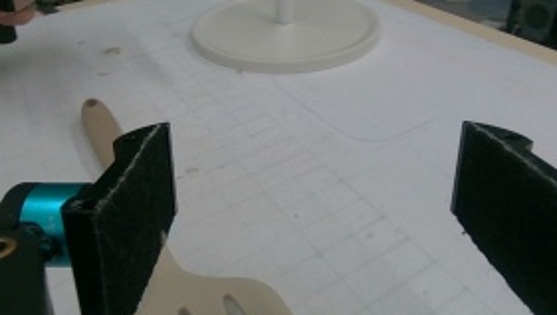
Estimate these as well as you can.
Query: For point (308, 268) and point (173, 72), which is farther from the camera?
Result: Point (173, 72)
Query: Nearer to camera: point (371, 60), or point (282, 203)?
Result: Point (282, 203)
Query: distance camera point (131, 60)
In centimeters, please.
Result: ~43.8 centimeters
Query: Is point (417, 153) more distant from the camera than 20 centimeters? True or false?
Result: True
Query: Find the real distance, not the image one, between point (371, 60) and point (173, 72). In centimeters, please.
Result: ~19.4 centimeters
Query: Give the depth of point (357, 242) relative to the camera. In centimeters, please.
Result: ~24.2 centimeters
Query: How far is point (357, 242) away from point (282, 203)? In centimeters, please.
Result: ~5.3 centimeters
